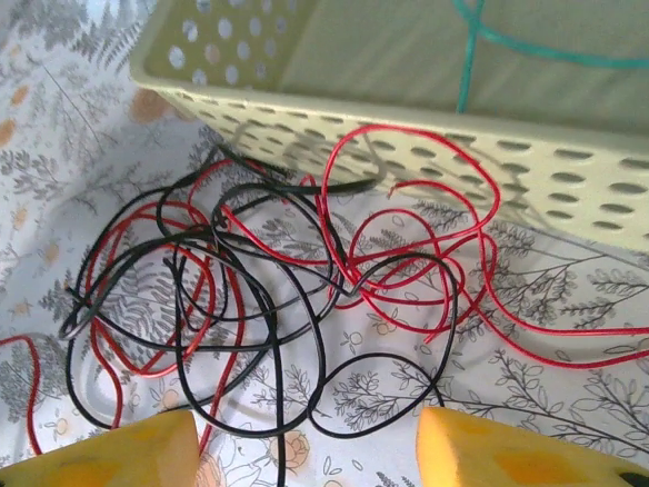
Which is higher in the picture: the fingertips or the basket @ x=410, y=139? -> The basket @ x=410, y=139
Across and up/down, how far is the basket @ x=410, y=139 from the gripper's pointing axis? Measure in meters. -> Right: 0.03 meters, then up: 0.05 meters
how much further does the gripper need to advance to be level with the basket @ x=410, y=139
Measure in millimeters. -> 75 millimeters
